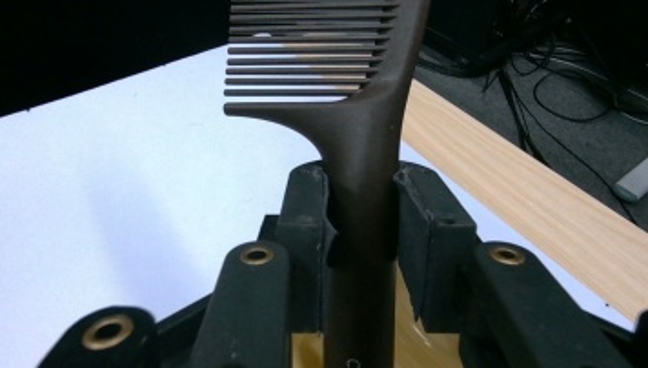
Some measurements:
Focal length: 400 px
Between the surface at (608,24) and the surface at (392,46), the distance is 5.3 ft.
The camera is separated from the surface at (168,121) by 1.1 ft.
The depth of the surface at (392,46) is 0.3 ft.
